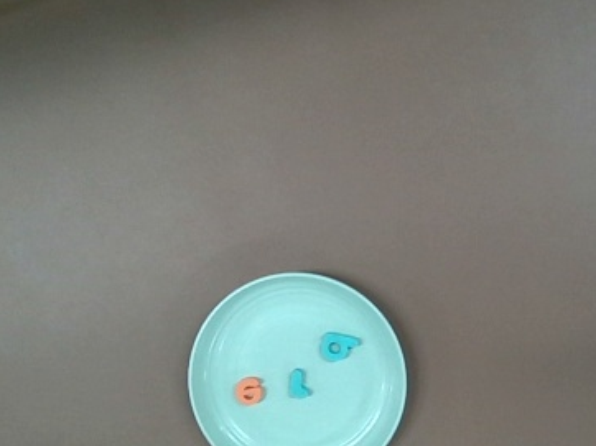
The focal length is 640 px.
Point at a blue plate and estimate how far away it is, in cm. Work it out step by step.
Pixel: (297, 364)
Edges: (190, 380), (405, 380)
Size in the image = 405 - 190 = 215 px
Actual size ≈ 19.8 cm
Distance = focal length · actual size / size in the image = 640 · 19.8 / 215 = 58.9 cm
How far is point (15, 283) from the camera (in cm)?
61.5
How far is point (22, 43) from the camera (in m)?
0.598
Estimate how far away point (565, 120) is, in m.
0.567
